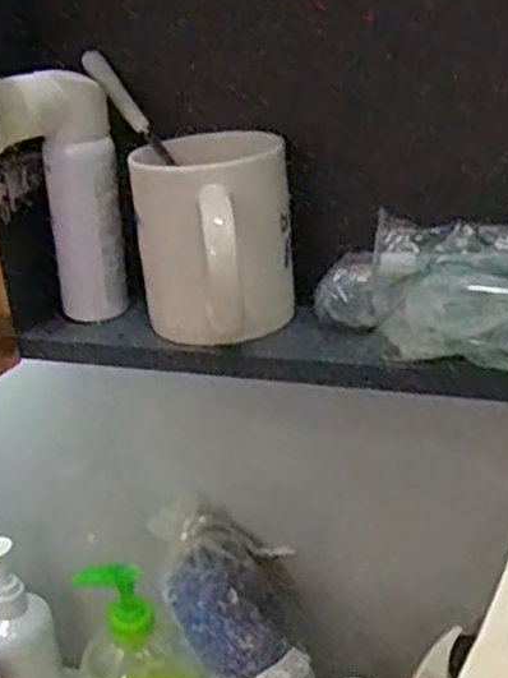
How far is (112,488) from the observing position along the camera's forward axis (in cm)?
74.2

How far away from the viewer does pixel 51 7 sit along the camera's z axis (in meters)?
0.450

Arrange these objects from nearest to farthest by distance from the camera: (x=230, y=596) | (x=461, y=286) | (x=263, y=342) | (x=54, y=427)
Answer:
(x=461, y=286), (x=263, y=342), (x=230, y=596), (x=54, y=427)

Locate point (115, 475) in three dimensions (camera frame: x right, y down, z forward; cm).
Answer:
(-12.3, 12.1, 73.9)

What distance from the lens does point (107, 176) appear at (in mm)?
458

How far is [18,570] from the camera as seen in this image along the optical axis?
69.9 cm

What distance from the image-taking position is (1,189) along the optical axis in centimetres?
44.1

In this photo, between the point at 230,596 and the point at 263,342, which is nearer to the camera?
the point at 263,342

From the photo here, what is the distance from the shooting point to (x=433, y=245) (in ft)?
1.284

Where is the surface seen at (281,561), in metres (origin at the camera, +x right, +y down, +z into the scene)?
(0.019, 0.153, 0.582)

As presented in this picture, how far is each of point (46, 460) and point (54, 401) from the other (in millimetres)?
53

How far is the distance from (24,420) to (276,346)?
0.308 m

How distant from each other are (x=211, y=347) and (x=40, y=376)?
274mm

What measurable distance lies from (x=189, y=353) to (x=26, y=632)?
321mm

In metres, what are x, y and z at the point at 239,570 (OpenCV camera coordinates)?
(-0.010, 0.151, 0.550)

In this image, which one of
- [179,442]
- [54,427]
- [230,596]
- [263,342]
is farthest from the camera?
[179,442]

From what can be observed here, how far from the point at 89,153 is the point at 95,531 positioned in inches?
15.90

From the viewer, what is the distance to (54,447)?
693mm

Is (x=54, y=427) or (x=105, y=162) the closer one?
(x=105, y=162)

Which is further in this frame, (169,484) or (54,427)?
(169,484)

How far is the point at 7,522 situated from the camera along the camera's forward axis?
2.230 feet

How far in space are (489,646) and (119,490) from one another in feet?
1.761

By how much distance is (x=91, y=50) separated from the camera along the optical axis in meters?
0.473
